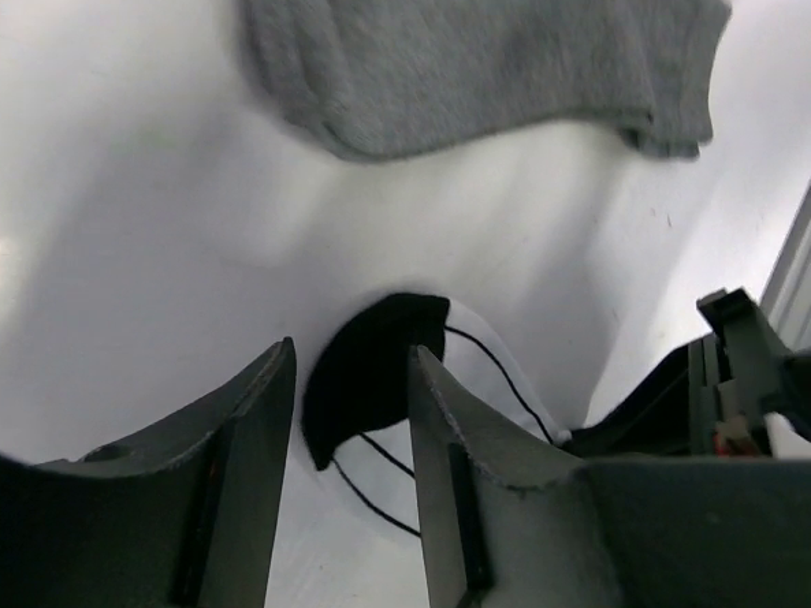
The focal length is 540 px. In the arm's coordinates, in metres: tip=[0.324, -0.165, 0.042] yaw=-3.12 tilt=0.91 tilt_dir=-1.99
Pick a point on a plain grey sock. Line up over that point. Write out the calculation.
Plain grey sock: at (483, 56)
Spot straight below the gripper: (307, 337)
Gap right in the image: about 0.063 m
Gap up in the image: about 0.098 m
Image right, in the arm's axes = (cos(yaw), sin(yaw)) = (cos(-3.12), sin(-3.12)) = (-1.000, -0.022)
Image up, in the arm's axes = (-sin(yaw), cos(yaw)) = (0.022, -1.000)
Move = gap right * image right + gap up * image up = 0.063 * (-1.000, -0.022) + 0.098 * (0.022, -1.000) = (-0.061, -0.099) m
New position = tip + move = (0.324, -0.165) + (-0.061, -0.099) = (0.263, -0.264) m
Length of the move = sqrt((-0.061)^2 + (-0.099)^2) = 0.116 m
Lined up before moving (within 0.02 m)? 0.116 >= 0.02, so no
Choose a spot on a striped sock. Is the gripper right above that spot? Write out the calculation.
Striped sock: at (367, 370)
Spot straight below the gripper: (307, 337)
Gap right in the image: about 0.022 m
Gap up in the image: about -0.013 m
Image right, in the arm's axes = (cos(yaw), sin(yaw)) = (cos(-3.12), sin(-3.12)) = (-1.000, -0.022)
Image up, in the arm's axes = (-sin(yaw), cos(yaw)) = (0.022, -1.000)
Move = gap right * image right + gap up * image up = 0.022 * (-1.000, -0.022) + (-0.013) * (0.022, -1.000) = (-0.022, 0.013) m
New position = tip + move = (0.324, -0.165) + (-0.022, 0.013) = (0.302, -0.152) m
Length of the move = sqrt((-0.022)^2 + 0.013^2) = 0.026 m
Lined up (within 0.02 m)? 0.026 >= 0.02, so no
